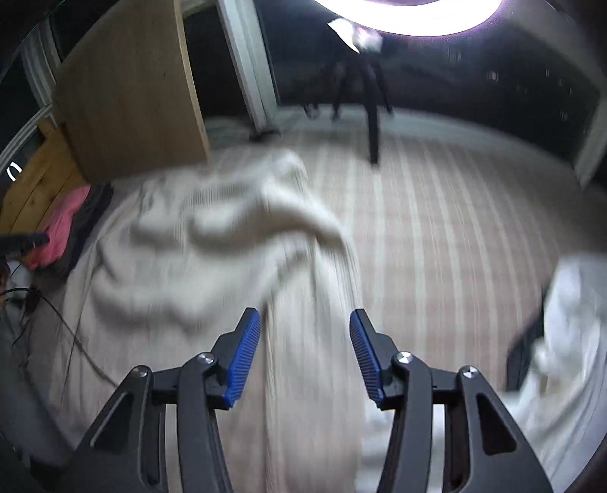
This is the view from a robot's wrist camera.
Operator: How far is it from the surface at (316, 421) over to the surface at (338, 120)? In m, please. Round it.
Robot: 0.48 meters
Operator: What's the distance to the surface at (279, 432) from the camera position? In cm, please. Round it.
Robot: 16 centimeters
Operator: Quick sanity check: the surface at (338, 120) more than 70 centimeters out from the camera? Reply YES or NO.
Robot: NO
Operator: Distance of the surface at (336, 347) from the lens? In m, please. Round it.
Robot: 0.20 meters
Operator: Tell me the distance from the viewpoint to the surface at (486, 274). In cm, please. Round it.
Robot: 21 centimeters
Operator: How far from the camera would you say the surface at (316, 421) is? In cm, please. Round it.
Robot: 17 centimeters
